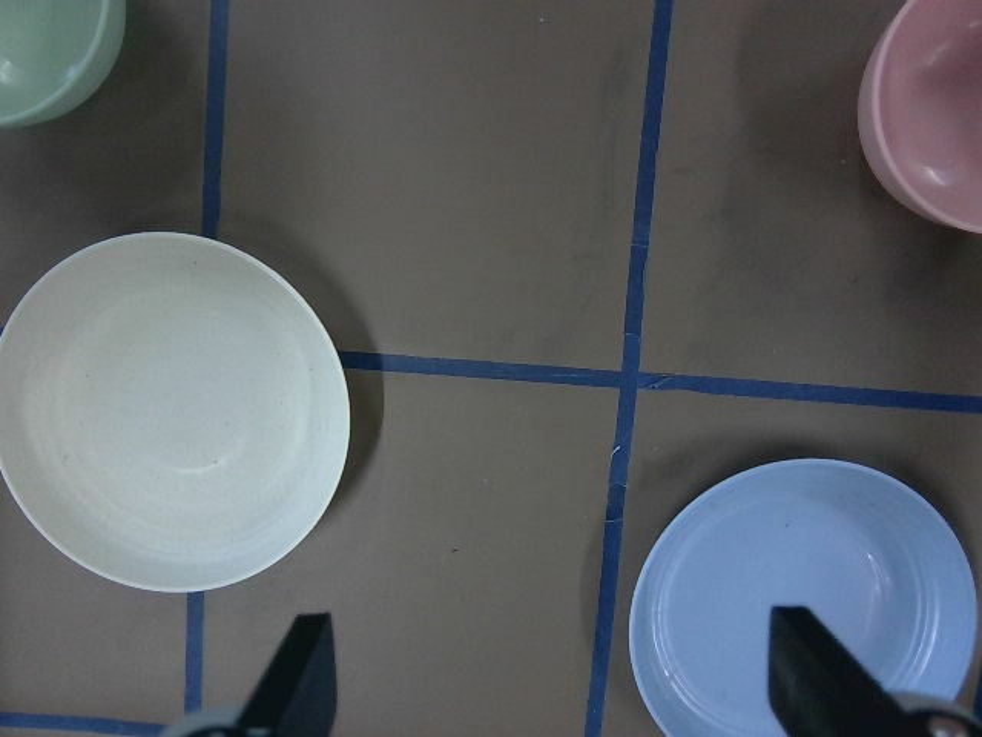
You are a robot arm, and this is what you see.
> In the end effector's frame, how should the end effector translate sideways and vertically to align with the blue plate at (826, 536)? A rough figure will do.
Right: 186 mm / down: 72 mm
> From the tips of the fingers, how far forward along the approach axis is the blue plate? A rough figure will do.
261 mm
